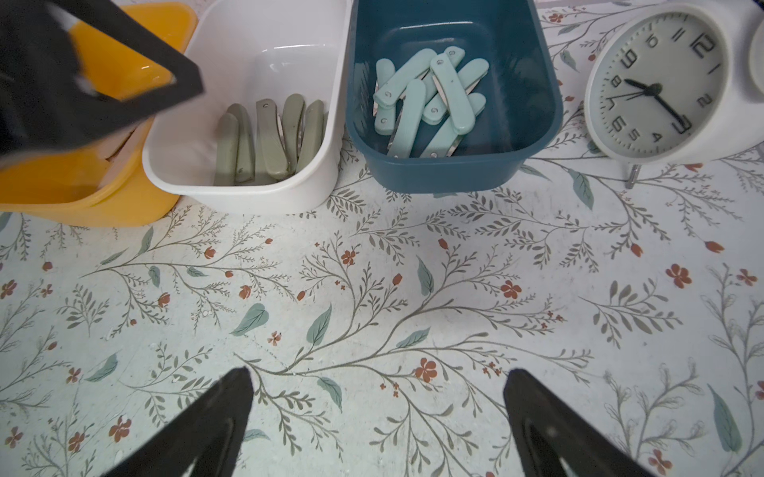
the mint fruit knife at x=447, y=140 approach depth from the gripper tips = 21.2 cm
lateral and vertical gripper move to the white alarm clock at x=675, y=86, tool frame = 20.6 cm right / 9.0 cm up
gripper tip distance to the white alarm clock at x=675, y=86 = 27.0 cm
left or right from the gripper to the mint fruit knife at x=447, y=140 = right
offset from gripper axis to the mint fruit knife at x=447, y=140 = 6.5 cm right / 4.7 cm up
